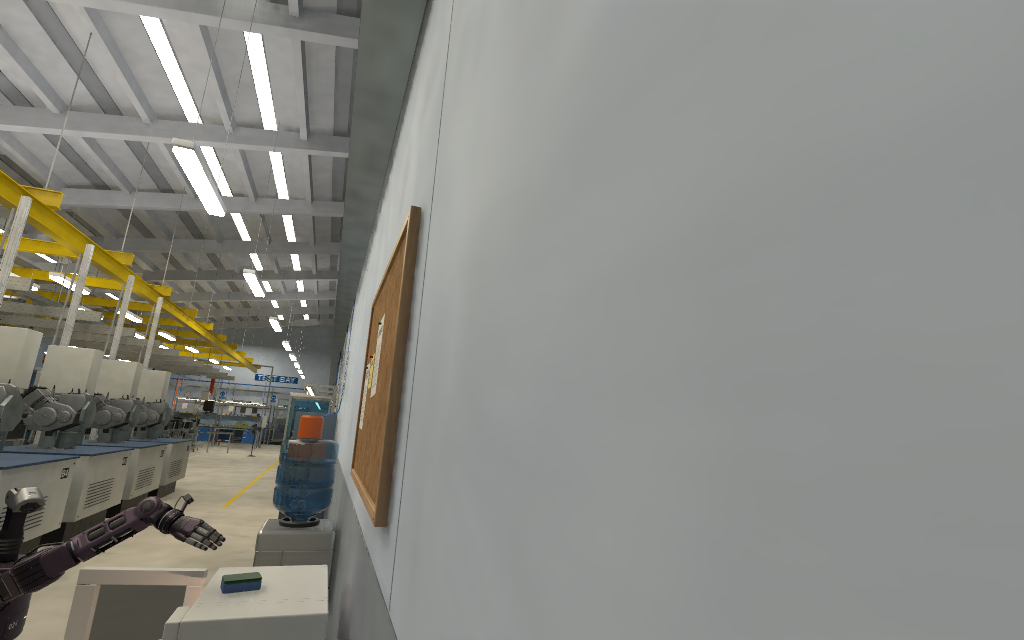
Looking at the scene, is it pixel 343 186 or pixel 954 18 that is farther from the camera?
pixel 343 186

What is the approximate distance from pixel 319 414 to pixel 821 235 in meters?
5.82

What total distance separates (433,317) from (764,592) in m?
0.60

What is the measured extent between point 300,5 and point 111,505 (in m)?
6.88

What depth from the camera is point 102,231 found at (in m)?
13.71

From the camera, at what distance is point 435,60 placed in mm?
1132

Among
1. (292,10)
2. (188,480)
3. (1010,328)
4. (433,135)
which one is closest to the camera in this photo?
(1010,328)

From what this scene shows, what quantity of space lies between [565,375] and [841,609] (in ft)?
0.57

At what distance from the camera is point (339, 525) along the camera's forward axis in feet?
7.75

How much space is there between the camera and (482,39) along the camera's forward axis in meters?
0.65

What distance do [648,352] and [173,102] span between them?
10911mm

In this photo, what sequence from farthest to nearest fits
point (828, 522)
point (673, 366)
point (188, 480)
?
point (188, 480) > point (673, 366) > point (828, 522)

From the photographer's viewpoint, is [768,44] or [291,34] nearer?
[768,44]

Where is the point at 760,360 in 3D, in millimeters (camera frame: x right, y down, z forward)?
(78, 13, 156)

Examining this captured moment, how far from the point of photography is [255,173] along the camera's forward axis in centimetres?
1113.1

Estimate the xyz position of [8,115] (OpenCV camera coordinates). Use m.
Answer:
(-8.149, -3.310, 8.024)

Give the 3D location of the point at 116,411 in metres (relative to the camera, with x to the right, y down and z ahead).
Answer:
(-5.786, 1.339, 7.253)

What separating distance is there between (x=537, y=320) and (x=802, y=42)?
21.3 centimetres

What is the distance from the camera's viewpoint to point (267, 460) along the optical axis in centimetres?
1711.3

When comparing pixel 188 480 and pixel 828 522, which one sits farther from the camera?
pixel 188 480

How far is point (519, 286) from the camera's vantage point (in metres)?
0.38

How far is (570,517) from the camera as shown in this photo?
25.7 centimetres

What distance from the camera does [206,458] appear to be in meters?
16.42
